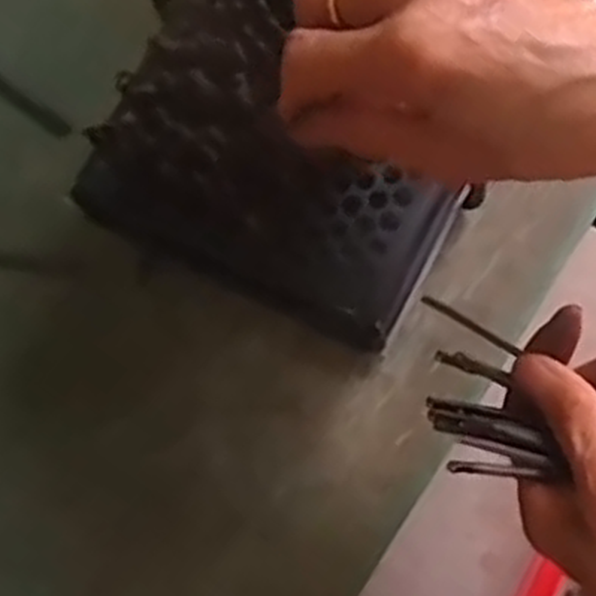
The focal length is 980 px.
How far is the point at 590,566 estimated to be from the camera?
0.322 metres

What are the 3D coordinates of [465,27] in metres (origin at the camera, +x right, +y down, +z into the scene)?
(0.051, -0.081, 0.296)

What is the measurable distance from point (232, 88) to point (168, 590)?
9.12 inches

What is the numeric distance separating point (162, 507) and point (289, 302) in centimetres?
12.4

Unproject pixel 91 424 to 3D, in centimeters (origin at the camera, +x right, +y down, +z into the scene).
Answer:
(-10.0, 6.3, 49.3)

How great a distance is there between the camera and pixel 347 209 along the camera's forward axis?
1.361ft

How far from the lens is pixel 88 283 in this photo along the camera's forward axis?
0.509 metres

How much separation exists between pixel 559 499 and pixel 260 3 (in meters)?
0.225

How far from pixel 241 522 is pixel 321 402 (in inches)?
2.71

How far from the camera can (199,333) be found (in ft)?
1.621

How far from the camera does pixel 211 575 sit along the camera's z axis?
463 mm

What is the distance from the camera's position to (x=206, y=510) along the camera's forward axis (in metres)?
0.475

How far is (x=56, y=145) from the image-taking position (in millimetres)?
535

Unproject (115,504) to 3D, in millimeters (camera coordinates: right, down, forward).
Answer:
(-87, 100, 479)

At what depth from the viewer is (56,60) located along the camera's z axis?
0.549m

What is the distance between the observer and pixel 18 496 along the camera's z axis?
486 mm
